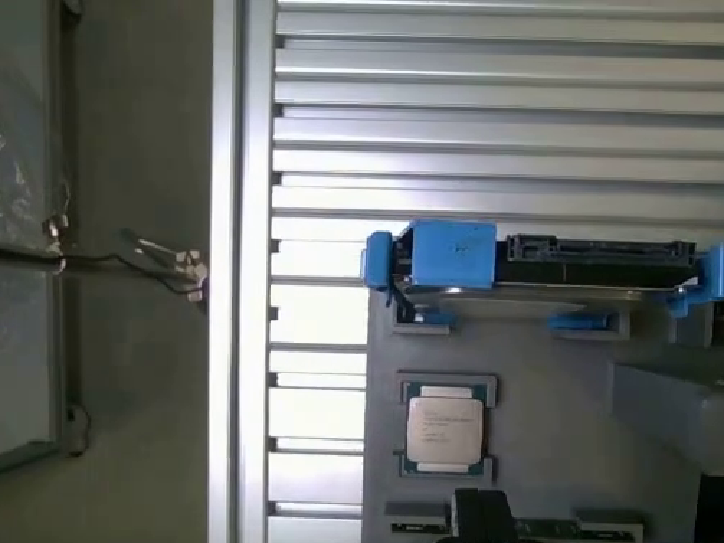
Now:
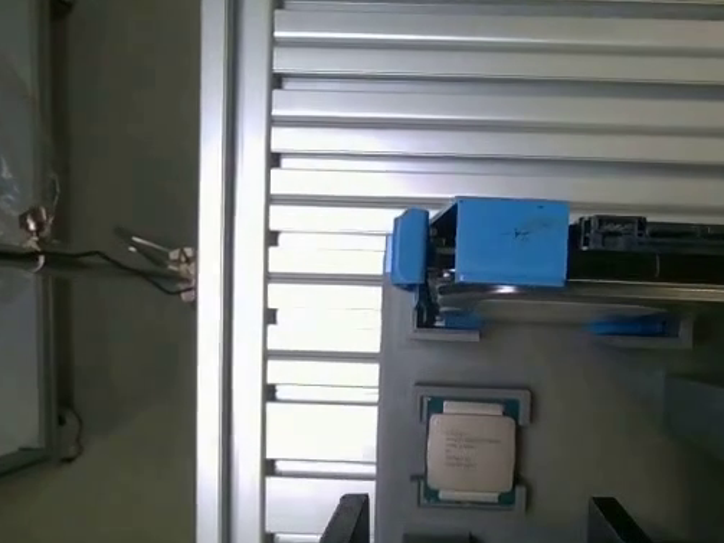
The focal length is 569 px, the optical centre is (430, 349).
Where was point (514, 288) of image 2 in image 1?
[459, 289]
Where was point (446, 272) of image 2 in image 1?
[407, 278]
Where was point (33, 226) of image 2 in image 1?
[56, 232]
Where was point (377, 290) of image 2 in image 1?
[366, 290]
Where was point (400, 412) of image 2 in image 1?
[384, 396]
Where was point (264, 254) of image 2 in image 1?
[267, 259]
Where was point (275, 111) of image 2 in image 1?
[277, 136]
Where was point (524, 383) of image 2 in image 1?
[491, 370]
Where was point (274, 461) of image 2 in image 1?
[275, 439]
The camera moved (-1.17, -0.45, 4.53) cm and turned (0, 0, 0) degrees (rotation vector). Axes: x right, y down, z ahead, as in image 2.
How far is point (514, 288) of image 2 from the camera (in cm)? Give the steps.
Match in image 1: (459, 289)
Lens distortion: small
Corrected for the turn = (459, 289) rotated by (0, 0, 0) degrees = (459, 289)
Parallax in x = 459 - 514 = -55 px
Pixels from centre = 459 - 430 = 29 px
Depth = (focal length * move right - pixels from centre * move ahead) / parallax = (569 * (-1.17) - 29 * 4.53) / (-55) = (-665.73 - 131.37) / (-55) = -797.1 / (-55) = 14.5 cm
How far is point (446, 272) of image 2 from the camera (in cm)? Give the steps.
Match in image 1: (407, 278)
Lens distortion: small
Corrected for the turn = (407, 278) rotated by (0, 0, 0) degrees = (407, 278)
Parallax in x = 407 - 446 = -39 px
Pixels from centre = 407 - 430 = -23 px
Depth = (focal length * move right - pixels from centre * move ahead) / parallax = (569 * (-1.17) - (-23) * 4.53) / (-39) = (-665.73 - (-104.19)) / (-39) = -561.54 / (-39) = 14.4 cm
